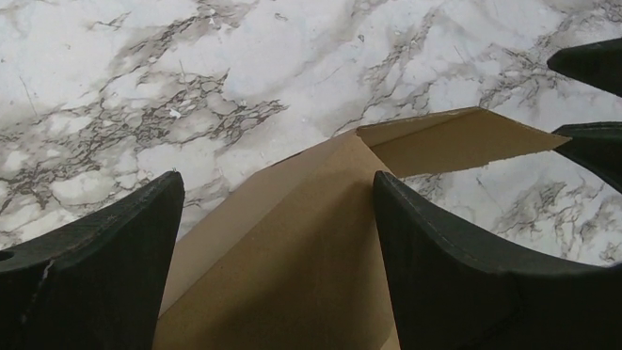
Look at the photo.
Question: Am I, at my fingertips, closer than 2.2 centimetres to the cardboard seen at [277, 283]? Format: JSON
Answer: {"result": false}

